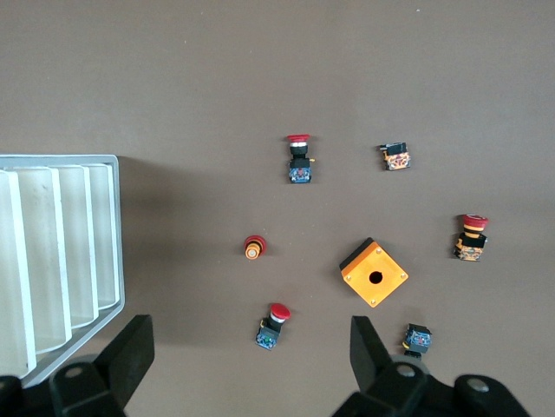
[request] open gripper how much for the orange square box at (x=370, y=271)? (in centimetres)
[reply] 8.8 centimetres
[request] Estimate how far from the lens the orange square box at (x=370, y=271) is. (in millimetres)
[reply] 534 millimetres
